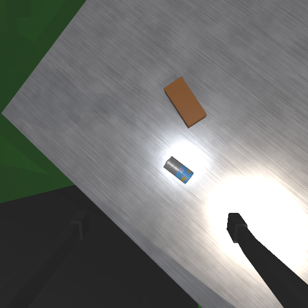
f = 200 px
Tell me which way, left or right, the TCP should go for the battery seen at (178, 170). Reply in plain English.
Compared with the jaws, the battery seen at (178, 170) is off to the right.
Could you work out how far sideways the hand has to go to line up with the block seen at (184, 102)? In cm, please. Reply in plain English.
In the left-right direction, the block seen at (184, 102) is displaced from the claw by 4.6 centimeters to the right.
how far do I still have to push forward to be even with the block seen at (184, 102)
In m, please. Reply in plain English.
Counting only the direction the gripper points, the block seen at (184, 102) is ahead of the jaw tips by 0.233 meters.
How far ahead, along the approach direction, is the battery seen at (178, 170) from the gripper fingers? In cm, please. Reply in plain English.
Measured along the approach axis, the fingertips are short of the battery seen at (178, 170) by 20.3 centimeters.
